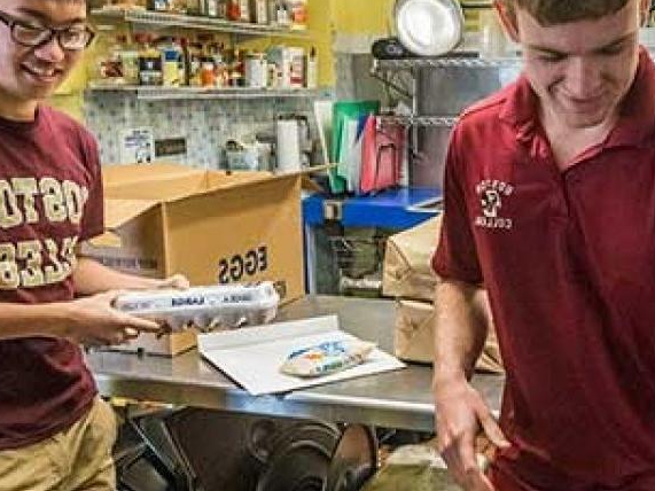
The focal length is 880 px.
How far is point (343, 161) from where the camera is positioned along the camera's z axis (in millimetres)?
5014

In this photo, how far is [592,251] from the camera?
1194 millimetres

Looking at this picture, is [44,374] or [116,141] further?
[116,141]

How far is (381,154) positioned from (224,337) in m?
3.07

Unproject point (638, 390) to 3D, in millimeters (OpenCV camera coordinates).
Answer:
(447, 209, 1205)

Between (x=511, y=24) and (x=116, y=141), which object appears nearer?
(x=511, y=24)

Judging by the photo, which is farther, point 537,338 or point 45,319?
point 45,319

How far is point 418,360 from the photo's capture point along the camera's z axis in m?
2.03

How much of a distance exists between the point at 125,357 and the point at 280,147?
2901mm

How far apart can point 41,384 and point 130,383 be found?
1.24ft

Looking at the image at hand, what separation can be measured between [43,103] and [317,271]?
10.0 feet

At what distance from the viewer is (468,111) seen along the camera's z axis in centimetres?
140

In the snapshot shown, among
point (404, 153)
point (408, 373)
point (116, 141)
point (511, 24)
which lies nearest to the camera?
point (511, 24)

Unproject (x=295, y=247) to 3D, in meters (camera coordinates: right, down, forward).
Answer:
(-0.08, 0.00, 2.60)

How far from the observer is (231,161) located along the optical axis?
15.6 feet

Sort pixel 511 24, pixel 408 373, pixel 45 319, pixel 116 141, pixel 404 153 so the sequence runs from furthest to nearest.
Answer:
pixel 404 153, pixel 116 141, pixel 408 373, pixel 45 319, pixel 511 24

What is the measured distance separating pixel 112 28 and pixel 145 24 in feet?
0.43

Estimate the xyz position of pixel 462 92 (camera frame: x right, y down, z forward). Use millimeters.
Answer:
(818, -914, 5154)

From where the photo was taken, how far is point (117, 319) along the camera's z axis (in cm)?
162

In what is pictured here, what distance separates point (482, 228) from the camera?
4.31ft

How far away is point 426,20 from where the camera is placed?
481cm

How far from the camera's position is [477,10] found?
502 cm

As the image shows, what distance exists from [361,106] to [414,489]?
3411 millimetres
